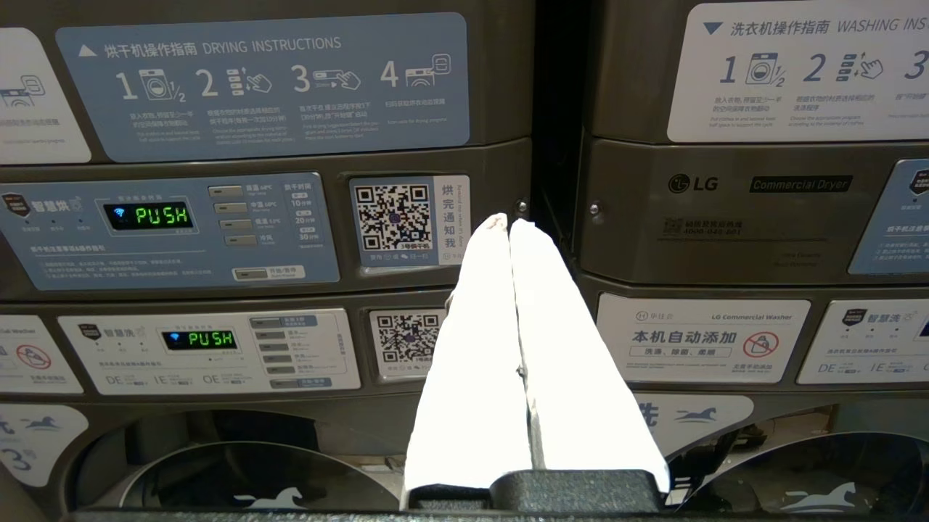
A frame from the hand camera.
Q: With the gripper opened to 14 centimeters, will the QR sticker at (395,217) fit between the fingers?
A: Yes.
Q: How far is the QR sticker at (395,217) from where the picture was taken? Reply in plain English.
A: The camera is separated from the QR sticker at (395,217) by 41.3 centimeters.
